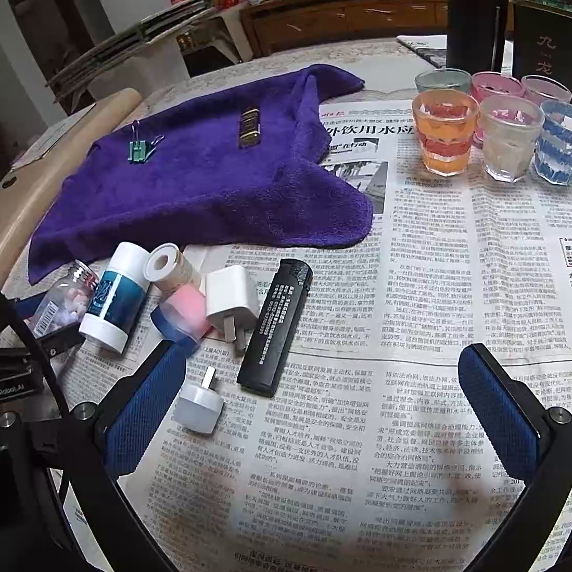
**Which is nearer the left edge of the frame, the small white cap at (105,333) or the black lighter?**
the small white cap

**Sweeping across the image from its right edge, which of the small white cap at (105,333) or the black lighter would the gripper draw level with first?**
the black lighter

